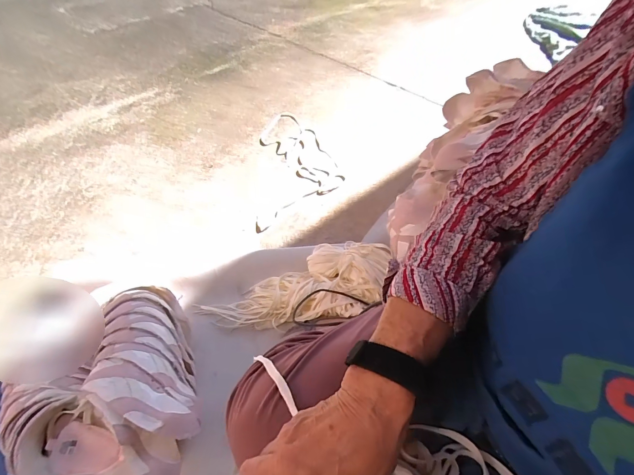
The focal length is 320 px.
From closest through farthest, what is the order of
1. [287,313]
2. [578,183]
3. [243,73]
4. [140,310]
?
[578,183]
[140,310]
[287,313]
[243,73]

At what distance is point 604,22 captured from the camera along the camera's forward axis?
0.615 feet

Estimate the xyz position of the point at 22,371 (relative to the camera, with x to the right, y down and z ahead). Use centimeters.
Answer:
(-54.6, 24.9, 58.8)

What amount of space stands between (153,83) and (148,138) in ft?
2.15

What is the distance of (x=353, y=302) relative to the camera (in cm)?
69.0

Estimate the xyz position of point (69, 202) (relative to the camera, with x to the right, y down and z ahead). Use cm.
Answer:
(-87.5, -12.5, 112.1)

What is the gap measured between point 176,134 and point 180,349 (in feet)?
3.44

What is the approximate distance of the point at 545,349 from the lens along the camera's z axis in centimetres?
21.9

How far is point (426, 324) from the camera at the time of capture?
0.775ft

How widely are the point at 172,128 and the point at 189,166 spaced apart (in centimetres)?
33.8

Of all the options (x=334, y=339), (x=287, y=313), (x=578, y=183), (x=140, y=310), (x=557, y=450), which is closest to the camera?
(x=578, y=183)

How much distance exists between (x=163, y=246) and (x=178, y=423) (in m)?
0.60

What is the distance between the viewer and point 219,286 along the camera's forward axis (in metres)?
0.80

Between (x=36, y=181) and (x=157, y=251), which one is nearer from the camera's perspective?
(x=157, y=251)

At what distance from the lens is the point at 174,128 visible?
140.4 centimetres

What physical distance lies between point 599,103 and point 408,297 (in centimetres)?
16.4

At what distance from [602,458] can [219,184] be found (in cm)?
108.6

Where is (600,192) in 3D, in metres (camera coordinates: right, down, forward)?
(0.157, -0.025, 0.176)

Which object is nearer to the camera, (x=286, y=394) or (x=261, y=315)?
(x=286, y=394)

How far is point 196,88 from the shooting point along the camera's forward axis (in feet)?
5.58

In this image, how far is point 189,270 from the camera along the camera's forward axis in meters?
0.92

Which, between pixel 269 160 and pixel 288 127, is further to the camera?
pixel 288 127

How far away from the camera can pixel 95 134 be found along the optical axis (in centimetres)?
143.0
